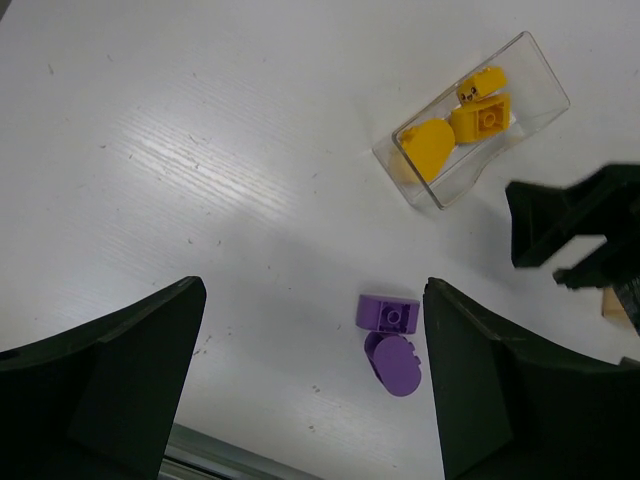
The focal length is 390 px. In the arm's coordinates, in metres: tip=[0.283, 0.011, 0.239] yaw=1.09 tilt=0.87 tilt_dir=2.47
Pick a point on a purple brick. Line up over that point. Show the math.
Purple brick: pixel (381, 314)
Spot straight below the gripper: (262, 252)
Error right in the image ≈ 0.114 m
Error up in the image ≈ -0.060 m
Image right, in the arm's axes = (cos(yaw), sin(yaw)) = (cos(1.09), sin(1.09)) = (0.462, 0.887)
Image up, in the arm's axes = (-sin(yaw), cos(yaw)) = (-0.887, 0.462)
Move = error right · image right + error up · image up = 0.114 · (0.462, 0.887) + (-0.060) · (-0.887, 0.462) = (0.106, 0.073) m
New position = tip + move = (0.283, 0.011) + (0.106, 0.073) = (0.389, 0.084) m
Distance to move = √(0.106² + 0.073²) = 0.129 m
Lined up already (within 0.02 m)? 0.129 ≥ 0.02, so no
